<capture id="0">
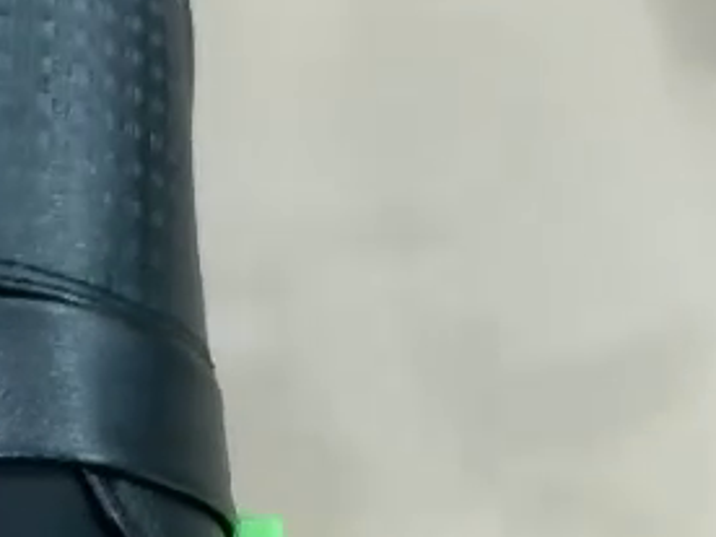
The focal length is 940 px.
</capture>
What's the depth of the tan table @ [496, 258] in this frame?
45.6 centimeters
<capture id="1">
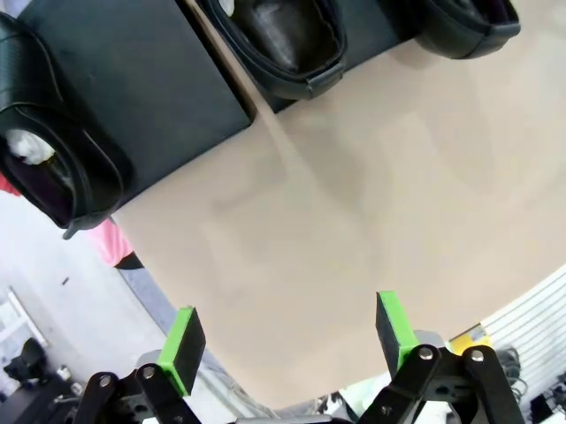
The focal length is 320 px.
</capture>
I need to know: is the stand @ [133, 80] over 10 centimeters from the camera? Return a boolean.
true
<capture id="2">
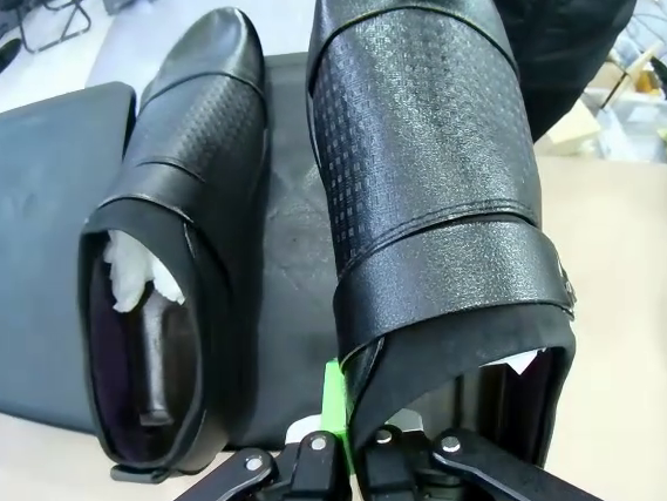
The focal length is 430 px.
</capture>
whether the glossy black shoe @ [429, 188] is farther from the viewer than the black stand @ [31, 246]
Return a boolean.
false
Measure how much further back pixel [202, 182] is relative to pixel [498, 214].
7.7 centimeters
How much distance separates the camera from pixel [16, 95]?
174.1 centimeters
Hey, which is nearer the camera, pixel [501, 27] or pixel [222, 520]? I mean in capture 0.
pixel [222, 520]
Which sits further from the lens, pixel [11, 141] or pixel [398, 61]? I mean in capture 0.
pixel [398, 61]
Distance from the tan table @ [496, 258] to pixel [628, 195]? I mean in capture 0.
8.3 centimeters
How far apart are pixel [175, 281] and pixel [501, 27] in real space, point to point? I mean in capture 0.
38.0 centimeters
